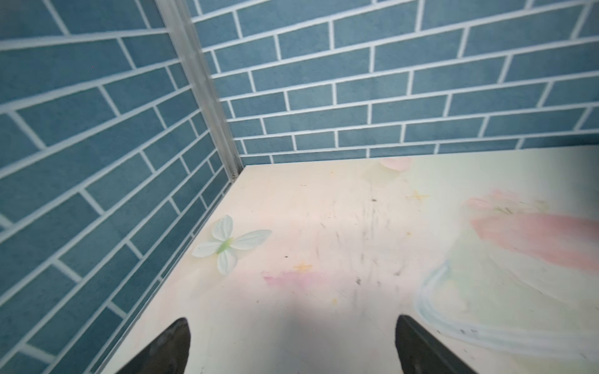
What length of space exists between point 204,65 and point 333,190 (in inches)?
13.35

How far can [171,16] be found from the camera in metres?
0.346

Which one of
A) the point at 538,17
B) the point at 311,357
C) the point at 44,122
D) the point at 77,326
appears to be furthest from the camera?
the point at 538,17

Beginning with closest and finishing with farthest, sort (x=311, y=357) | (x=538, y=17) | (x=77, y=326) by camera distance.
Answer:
1. (x=311, y=357)
2. (x=77, y=326)
3. (x=538, y=17)

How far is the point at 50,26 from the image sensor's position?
0.225 metres

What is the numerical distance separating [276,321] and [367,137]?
356 mm

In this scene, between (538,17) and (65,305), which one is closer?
(65,305)

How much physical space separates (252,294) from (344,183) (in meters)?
0.227

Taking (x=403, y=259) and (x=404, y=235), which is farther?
(x=404, y=235)

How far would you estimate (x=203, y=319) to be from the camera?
0.771 feet

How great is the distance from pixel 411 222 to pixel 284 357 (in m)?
0.214

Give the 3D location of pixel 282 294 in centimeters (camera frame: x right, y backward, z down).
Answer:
(-1.0, -23.8, 9.5)

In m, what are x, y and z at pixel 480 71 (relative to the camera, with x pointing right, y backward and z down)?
(0.288, -0.320, -0.190)

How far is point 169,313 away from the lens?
25.0cm

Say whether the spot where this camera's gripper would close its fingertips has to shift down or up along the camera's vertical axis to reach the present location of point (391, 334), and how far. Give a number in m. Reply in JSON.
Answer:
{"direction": "down", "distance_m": 0.058}

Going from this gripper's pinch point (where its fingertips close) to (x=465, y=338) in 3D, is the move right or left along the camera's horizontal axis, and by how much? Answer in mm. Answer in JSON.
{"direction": "right", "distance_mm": 147}

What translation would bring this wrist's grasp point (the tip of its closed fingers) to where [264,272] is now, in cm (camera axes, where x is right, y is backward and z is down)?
(-3.3, -17.0, 2.9)

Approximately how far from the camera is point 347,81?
371 millimetres

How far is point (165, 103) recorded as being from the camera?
1.164ft

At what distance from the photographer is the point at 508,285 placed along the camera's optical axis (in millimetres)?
200

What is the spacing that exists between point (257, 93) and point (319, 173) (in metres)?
0.197

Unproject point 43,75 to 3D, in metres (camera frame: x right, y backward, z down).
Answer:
(-0.258, -0.220, -0.127)

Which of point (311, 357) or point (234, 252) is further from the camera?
point (234, 252)

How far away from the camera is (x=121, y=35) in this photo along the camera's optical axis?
0.292m

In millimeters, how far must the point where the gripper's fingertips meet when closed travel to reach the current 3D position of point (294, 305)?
141

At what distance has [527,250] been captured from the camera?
22.2 centimetres

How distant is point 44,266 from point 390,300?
35.9cm
